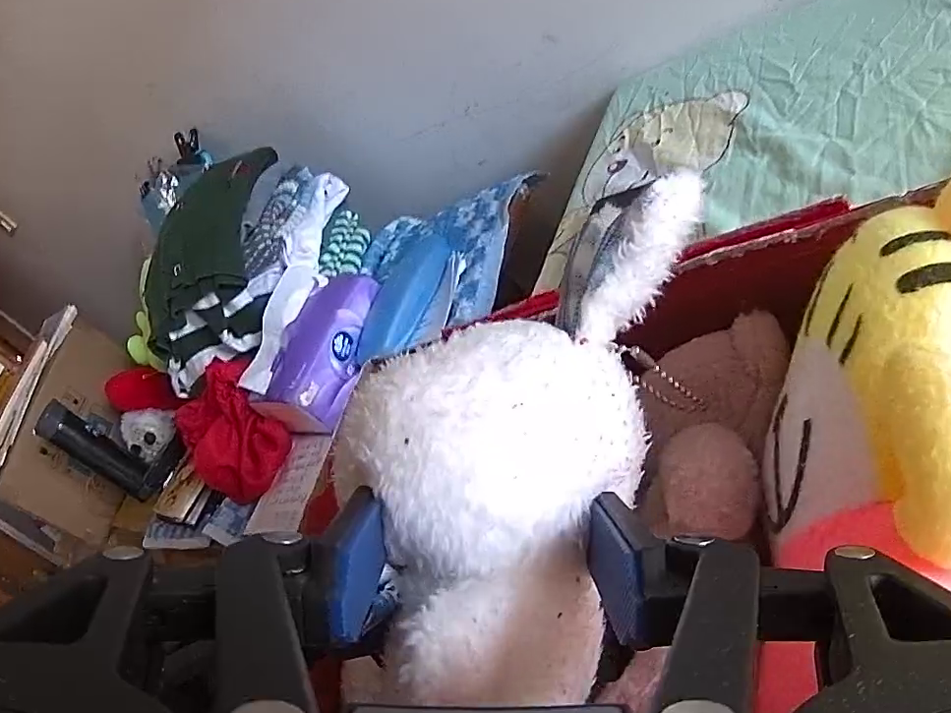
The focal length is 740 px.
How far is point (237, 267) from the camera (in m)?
0.741
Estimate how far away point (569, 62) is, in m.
0.694
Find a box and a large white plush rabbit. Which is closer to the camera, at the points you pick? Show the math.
Box: at (42, 480), depth ≈ 106.6 cm
Large white plush rabbit: at (485, 441), depth ≈ 12.8 cm
Comparison: 12.8 < 106.6
Answer: large white plush rabbit
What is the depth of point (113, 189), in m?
1.197
